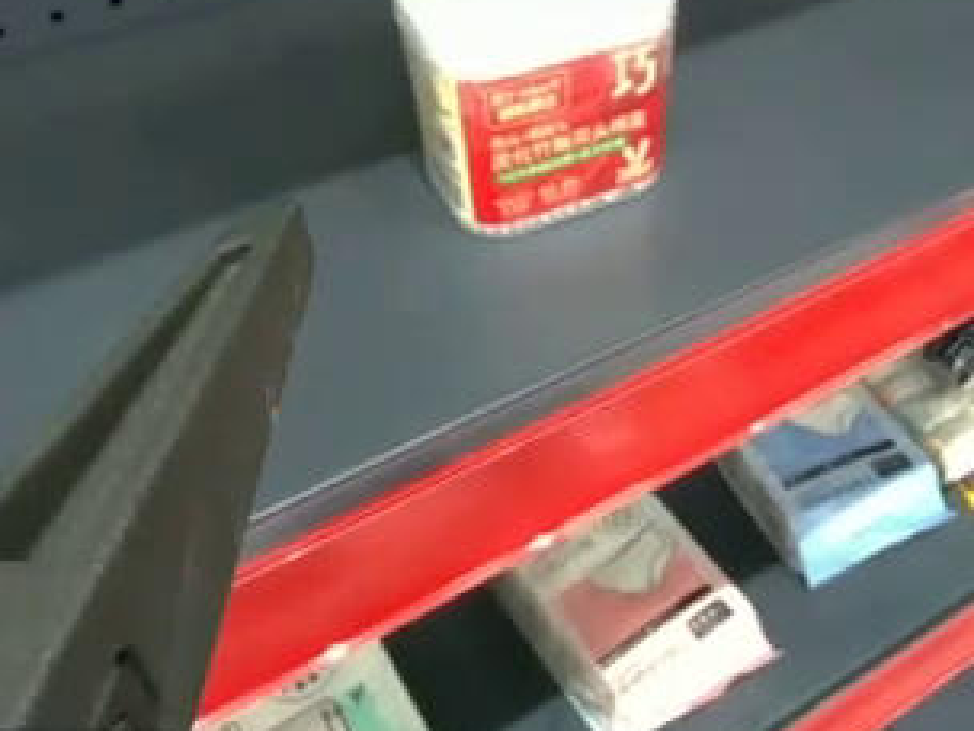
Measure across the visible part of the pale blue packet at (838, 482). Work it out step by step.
True size ~ 12.7 cm
Edge pixels: (759, 522), (914, 445)
Size in the image = sqrt((914 - 759)**2 + (522 - 445)**2) = 173 px
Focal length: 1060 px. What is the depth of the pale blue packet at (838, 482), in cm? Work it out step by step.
Depth = focal length * true size / size in the image = 1060 * 12.7 / 173 = 77.8 cm
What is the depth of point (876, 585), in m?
0.75
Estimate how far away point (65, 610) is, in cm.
7.8
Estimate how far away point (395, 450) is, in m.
0.32
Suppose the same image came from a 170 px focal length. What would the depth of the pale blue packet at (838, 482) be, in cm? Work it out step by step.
Depth = focal length * true size / size in the image = 170 * 12.7 / 173 = 12.5 cm
